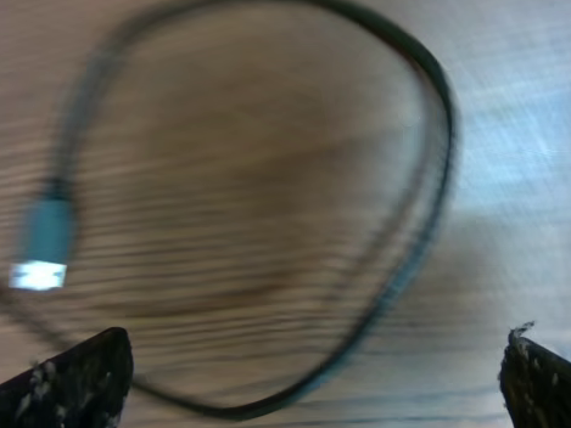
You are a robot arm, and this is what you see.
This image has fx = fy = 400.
the spot at (202, 371) / the spot at (328, 67) distance (cm): 13.3
the spot at (565, 31) depth value (cm): 11.7
more distant: the spot at (202, 371) or the spot at (464, 73): spot at (202, 371)
nearest to cam (the spot at (73, 88)|the spot at (332, 71)): spot at (332, 71)
the spot at (328, 67) distance to camera (cm): 13.9
